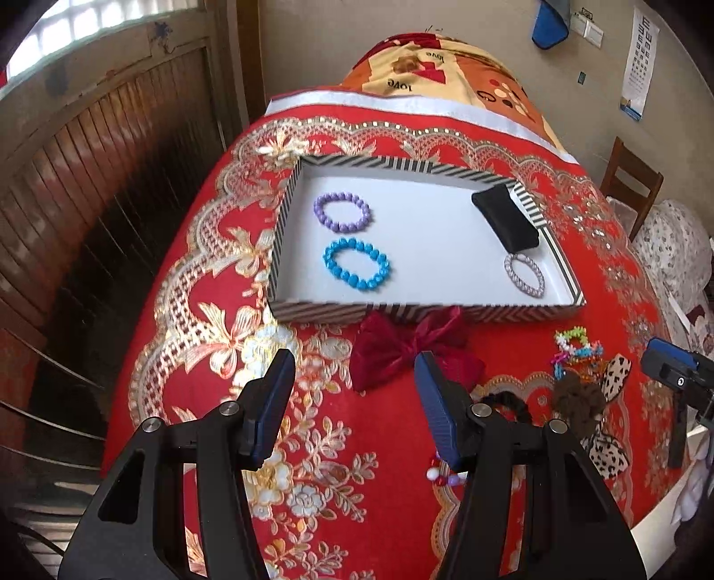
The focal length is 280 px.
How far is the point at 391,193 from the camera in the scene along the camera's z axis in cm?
34.1

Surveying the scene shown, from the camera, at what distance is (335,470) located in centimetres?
17.3

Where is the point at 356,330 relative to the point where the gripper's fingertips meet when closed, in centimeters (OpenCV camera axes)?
(0.3, -0.2, 10.6)

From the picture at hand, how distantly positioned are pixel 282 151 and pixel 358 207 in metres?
0.184

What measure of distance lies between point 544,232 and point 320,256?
0.291 m

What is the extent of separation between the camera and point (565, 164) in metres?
0.442

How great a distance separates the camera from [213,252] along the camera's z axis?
0.276 metres

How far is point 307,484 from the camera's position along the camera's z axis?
16.5 centimetres

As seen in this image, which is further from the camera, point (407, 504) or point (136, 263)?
point (136, 263)

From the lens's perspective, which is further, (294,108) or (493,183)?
(294,108)

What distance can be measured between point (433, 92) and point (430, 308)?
477 millimetres

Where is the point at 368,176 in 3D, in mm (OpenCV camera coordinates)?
(21, -160, 353)

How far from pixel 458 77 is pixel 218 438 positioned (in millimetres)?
706

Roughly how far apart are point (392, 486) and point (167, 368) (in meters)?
0.215

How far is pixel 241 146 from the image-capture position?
1.280ft

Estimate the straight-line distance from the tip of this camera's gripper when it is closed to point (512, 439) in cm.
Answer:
8.4

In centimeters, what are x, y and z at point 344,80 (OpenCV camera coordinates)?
(-2.0, -49.1, 50.1)

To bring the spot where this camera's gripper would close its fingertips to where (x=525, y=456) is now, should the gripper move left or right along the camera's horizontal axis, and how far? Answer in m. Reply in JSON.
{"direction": "right", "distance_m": 0.053}

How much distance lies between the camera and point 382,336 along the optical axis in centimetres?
21.2

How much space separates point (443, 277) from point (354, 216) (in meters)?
0.123

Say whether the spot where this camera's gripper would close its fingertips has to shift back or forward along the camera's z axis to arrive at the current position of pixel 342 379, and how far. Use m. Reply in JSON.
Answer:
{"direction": "forward", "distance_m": 0.082}

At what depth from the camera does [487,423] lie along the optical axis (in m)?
0.068

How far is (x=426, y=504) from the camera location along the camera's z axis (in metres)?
0.158

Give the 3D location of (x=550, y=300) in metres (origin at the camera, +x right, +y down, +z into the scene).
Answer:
(0.232, 0.009, 0.265)

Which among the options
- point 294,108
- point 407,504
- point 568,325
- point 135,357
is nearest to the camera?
point 407,504

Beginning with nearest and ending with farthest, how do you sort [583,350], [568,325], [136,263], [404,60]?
[583,350] → [568,325] → [136,263] → [404,60]

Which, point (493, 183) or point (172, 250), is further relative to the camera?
point (493, 183)
